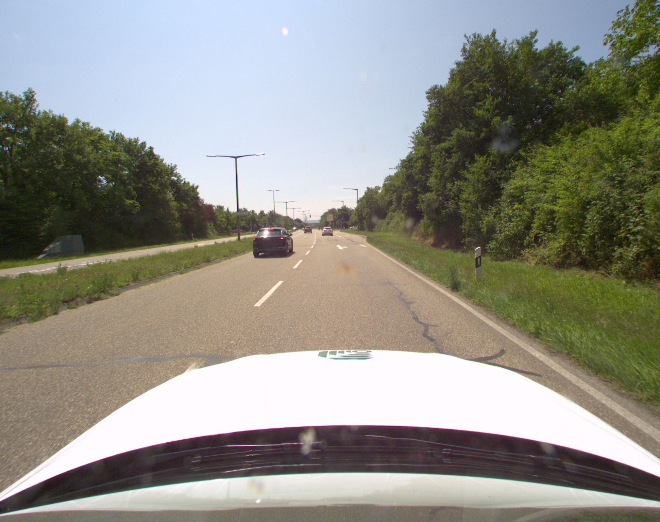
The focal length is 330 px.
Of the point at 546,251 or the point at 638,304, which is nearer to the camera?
the point at 638,304

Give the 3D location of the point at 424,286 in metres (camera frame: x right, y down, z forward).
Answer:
(2.27, 0.59, 7.92)

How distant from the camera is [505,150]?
664 inches

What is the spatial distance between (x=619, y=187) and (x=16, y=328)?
1345 cm

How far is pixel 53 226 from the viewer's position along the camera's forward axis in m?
25.7

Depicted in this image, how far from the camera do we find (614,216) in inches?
329

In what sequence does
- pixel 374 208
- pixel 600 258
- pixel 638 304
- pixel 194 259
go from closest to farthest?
pixel 638 304 → pixel 600 258 → pixel 194 259 → pixel 374 208

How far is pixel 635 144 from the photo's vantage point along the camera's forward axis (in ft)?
29.5

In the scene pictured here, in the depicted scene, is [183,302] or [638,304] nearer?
[638,304]

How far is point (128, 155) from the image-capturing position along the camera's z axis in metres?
41.8

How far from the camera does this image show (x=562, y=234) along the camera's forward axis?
995 cm

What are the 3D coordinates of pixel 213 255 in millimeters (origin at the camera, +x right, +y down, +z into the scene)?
(-5619, -329, 16254)

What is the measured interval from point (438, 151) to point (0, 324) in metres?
20.4

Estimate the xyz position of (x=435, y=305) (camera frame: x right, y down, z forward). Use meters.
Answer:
(1.96, 0.79, 6.16)

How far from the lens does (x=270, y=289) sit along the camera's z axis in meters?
8.20

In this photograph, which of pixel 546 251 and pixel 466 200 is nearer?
pixel 546 251

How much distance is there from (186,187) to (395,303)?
2425 inches

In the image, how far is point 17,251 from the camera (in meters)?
23.8

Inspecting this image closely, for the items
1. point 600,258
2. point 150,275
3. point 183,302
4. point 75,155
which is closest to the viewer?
point 183,302

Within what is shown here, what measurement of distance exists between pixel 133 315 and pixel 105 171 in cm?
3463

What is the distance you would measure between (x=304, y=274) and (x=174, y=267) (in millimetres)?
4804

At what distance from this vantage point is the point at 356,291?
7.64 m

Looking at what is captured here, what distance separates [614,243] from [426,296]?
5897mm
